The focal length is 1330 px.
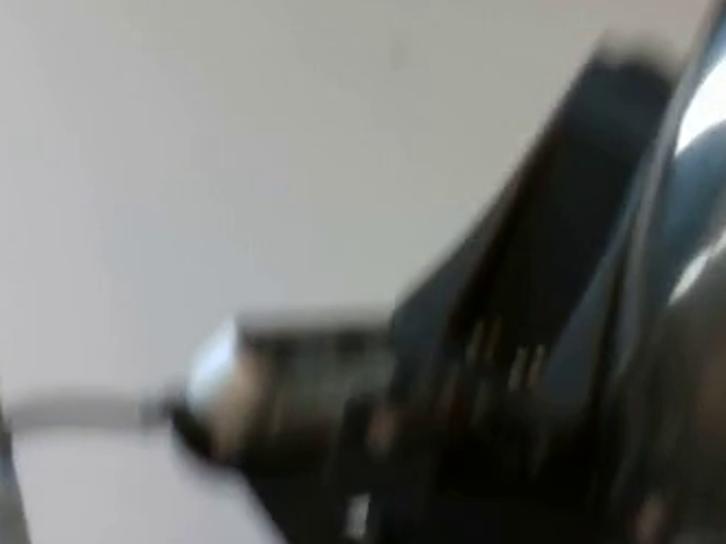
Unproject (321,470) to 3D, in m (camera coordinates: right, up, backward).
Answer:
(-0.009, -0.042, -0.281)

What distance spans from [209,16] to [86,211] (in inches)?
7.05

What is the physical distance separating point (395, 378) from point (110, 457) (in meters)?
0.736

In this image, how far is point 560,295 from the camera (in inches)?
11.36

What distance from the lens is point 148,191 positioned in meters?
1.007

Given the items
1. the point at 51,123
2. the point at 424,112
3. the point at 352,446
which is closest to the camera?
the point at 352,446

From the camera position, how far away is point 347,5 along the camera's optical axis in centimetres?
95.5

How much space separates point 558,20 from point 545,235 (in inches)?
24.61

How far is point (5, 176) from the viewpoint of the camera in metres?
1.083

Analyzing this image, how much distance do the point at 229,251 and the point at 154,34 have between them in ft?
0.599

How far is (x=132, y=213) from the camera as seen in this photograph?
1.012 m

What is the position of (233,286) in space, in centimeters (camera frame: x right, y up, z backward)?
(-9.4, -1.0, -96.7)

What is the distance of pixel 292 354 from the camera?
28.3cm

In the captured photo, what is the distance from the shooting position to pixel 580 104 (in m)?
0.300

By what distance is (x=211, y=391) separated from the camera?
0.912 ft

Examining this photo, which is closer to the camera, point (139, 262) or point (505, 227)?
point (505, 227)

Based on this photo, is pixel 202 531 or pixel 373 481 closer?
pixel 373 481

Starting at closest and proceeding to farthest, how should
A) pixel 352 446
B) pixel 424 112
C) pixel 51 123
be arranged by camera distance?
pixel 352 446
pixel 424 112
pixel 51 123

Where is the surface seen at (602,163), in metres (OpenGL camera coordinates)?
(0.053, 0.024, -0.291)

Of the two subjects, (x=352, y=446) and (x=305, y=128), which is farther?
(x=305, y=128)

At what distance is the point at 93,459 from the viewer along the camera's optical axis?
0.987 meters

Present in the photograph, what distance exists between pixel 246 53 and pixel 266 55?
1.7 centimetres
